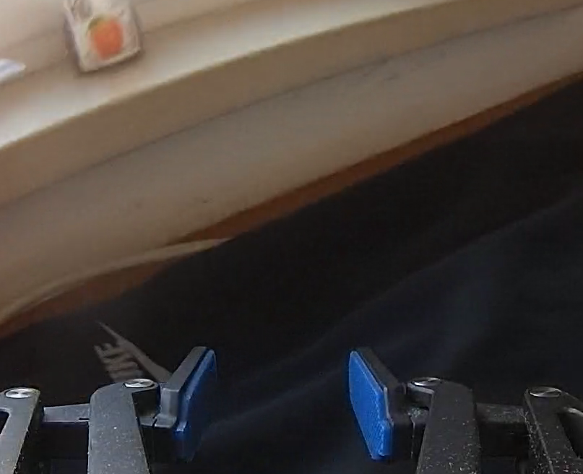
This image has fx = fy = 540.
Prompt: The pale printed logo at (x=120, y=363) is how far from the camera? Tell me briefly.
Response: That's 23.9 cm.

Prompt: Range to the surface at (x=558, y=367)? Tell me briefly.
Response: 19.9 cm.

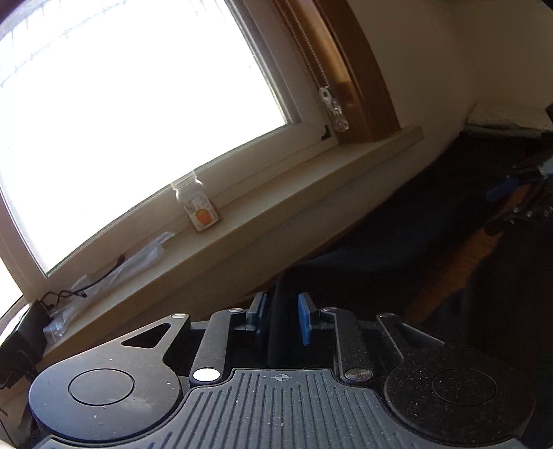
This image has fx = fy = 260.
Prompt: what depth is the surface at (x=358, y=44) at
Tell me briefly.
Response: Around 35.0 cm.

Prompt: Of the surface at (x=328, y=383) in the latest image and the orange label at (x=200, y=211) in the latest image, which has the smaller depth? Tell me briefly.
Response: The surface at (x=328, y=383) in the latest image is closest.

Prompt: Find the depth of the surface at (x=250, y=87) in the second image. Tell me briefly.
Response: The surface at (x=250, y=87) in the second image sits about 43.3 cm away.

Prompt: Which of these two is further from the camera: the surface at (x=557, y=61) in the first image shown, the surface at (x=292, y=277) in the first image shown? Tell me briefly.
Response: The farther one is the surface at (x=557, y=61) in the first image shown.

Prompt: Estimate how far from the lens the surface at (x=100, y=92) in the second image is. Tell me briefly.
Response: Somewhere near 31.7 cm.

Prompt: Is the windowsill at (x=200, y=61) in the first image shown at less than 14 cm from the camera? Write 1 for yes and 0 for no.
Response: 0

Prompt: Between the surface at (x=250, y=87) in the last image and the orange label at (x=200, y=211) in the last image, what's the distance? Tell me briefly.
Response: roughly 26.7 cm

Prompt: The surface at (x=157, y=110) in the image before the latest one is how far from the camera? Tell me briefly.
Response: Roughly 25.3 cm.

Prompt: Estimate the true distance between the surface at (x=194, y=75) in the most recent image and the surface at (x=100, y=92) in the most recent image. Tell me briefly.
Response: Looks like 17.8 cm.

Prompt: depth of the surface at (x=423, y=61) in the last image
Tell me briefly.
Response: It's about 43.8 cm away.

